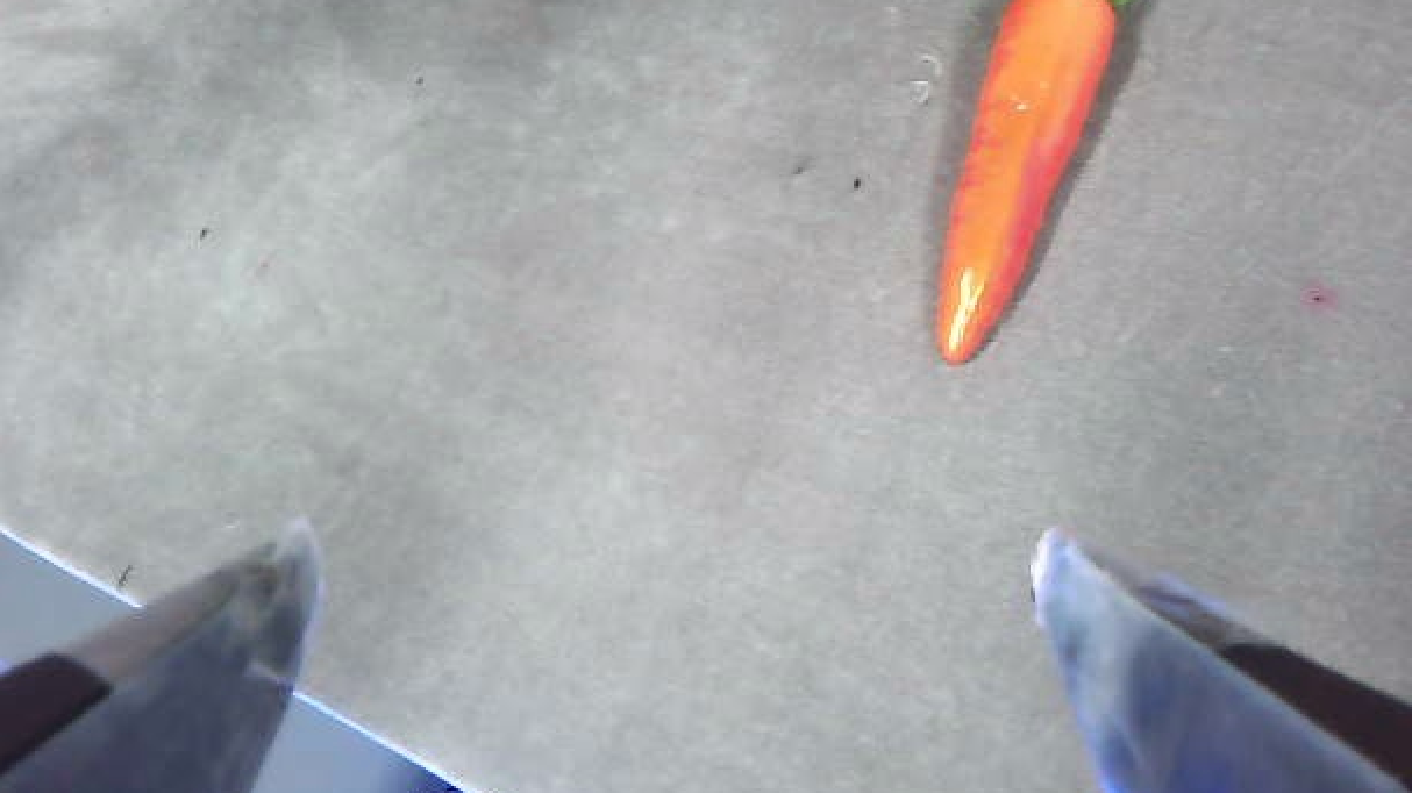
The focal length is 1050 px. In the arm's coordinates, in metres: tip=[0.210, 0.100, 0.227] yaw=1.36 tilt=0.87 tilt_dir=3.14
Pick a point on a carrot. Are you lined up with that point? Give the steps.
Carrot: at (1017, 152)
Where the gripper would land if lowered straight down: (849, 761)
Error right in the picture: about 0.072 m
Error up in the picture: about 0.187 m
Picture right, in the arm's axes = (cos(yaw), sin(yaw)) = (cos(1.36), sin(1.36)) = (0.209, 0.978)
Picture up, in the arm's axes = (-sin(yaw), cos(yaw)) = (-0.978, 0.209)
Move = error right * picture right + error up * picture up = 0.072 * (0.209, 0.978) + 0.187 * (-0.978, 0.209) = (-0.168, 0.109) m
New position = tip + move = (0.210, 0.100) + (-0.168, 0.109) = (0.042, 0.209) m
Distance to move = sqrt((-0.168)^2 + 0.109^2) = 0.200 m
Lined up (within 0.02 m)? 0.200 >= 0.02, so no
